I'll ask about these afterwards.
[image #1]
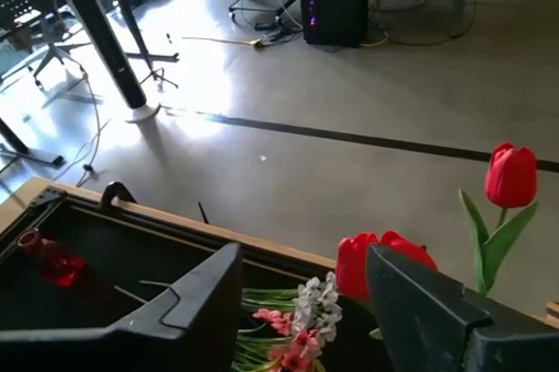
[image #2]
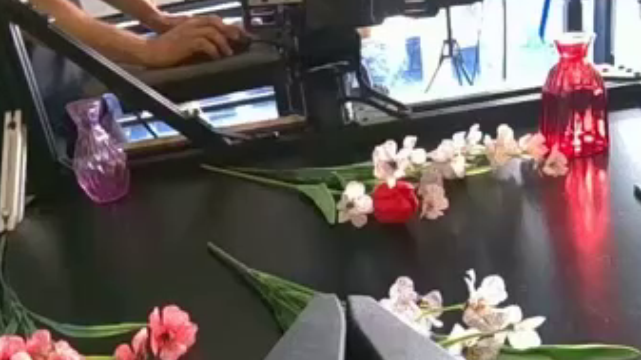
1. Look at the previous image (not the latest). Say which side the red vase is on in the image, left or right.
left
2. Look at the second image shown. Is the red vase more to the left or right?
right
